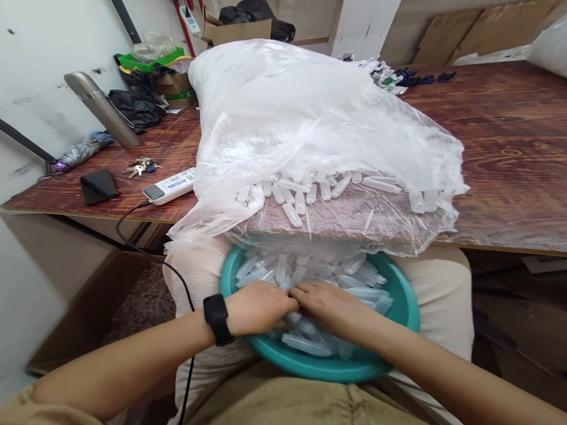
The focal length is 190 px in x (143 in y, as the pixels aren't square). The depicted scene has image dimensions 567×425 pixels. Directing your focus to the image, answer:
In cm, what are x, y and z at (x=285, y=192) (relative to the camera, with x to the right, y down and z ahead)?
(0.2, -5.6, 39.2)

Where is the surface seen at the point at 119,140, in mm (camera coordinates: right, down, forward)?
(-527, -313, 504)

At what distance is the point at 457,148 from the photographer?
419 mm

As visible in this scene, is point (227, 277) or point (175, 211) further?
point (175, 211)

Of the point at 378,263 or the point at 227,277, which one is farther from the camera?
the point at 378,263

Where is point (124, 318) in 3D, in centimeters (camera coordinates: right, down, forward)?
(-72.2, 65.0, 72.9)

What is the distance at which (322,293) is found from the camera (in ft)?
1.005

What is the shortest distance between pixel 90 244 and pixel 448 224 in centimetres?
105.7

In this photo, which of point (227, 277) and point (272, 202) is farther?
point (272, 202)

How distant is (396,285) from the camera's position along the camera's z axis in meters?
0.351

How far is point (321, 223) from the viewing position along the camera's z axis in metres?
0.345

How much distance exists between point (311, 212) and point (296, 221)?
44 millimetres

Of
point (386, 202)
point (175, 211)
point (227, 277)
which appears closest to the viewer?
point (227, 277)

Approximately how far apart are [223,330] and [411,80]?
47.79 inches

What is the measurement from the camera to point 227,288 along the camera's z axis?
29.3cm

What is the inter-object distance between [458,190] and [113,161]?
0.831 meters

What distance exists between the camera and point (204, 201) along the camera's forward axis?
26.4cm

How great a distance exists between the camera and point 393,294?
35.4 cm

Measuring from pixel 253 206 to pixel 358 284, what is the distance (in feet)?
0.864

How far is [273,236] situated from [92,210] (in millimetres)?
413

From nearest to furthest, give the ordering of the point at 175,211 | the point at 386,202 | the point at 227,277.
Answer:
the point at 227,277
the point at 175,211
the point at 386,202

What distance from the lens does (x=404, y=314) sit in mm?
313

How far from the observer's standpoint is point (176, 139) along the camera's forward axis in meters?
0.581
